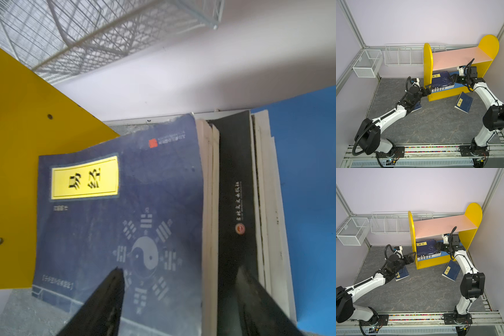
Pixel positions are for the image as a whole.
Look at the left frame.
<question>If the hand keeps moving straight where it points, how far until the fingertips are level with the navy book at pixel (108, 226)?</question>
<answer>2.3 inches</answer>
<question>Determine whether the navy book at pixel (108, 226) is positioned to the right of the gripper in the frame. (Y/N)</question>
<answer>N</answer>
